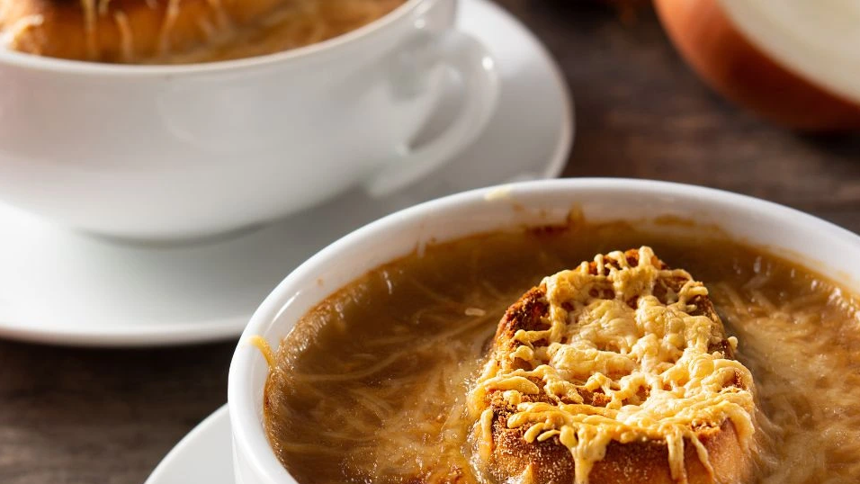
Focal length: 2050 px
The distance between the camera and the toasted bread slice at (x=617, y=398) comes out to 27.1 cm.
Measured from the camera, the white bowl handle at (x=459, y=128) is 41.2 cm away.
